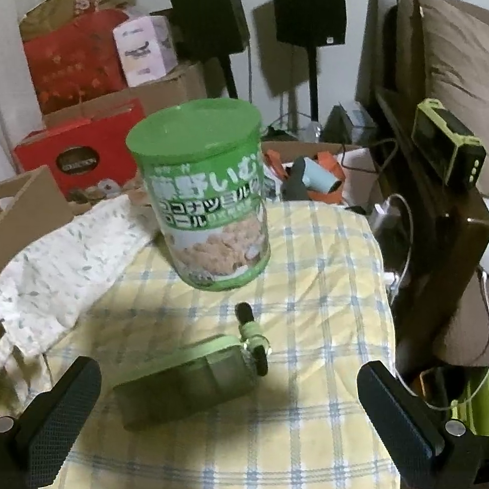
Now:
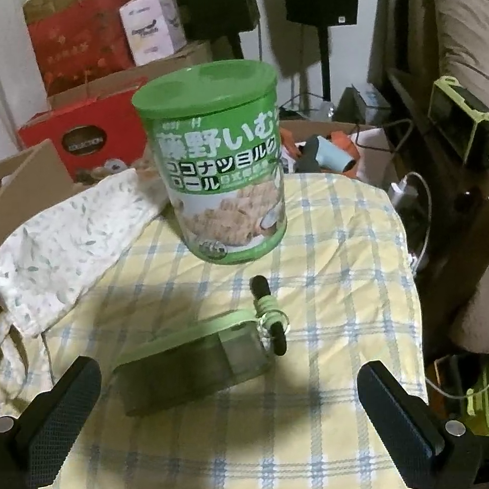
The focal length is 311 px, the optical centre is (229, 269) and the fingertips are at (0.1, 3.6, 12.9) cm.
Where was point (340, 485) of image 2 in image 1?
out of view
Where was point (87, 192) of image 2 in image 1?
[83, 218]
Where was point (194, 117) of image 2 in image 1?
[183, 163]
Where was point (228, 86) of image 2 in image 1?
[215, 134]
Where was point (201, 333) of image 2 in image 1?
[191, 356]
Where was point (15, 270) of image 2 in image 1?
[18, 294]
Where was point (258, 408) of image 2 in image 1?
[243, 423]
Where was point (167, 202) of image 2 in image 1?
[158, 231]
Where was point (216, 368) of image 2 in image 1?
[204, 388]
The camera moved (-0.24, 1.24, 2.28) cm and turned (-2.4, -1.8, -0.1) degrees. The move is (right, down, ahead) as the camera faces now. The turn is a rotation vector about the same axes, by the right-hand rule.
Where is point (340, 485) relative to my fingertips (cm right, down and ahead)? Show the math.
In image 1: out of view, so can't triangulate
Estimated depth ~ 14.2 cm
Right of the camera ~ 6.6 cm
Down from the camera ~ 12.7 cm
From the fingertips = (right, down, depth) - fingertips = (6.6, 12.7, 14.2) - (0.1, 3.6, 12.9) = (6.5, 9.1, 1.3) cm
Between the fingers? no
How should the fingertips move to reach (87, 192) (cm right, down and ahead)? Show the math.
In image 1: (83, 218)
Lens distortion: too large to triangulate
Estimated depth ~ 31.0 cm
Right of the camera ~ -15.7 cm
Down from the camera ~ -8.6 cm
From the fingertips = (right, down, depth) - fingertips = (-15.7, -8.6, 31.0) - (0.1, 3.6, 12.9) = (-15.8, -12.2, 18.1) cm
Between the fingers? no
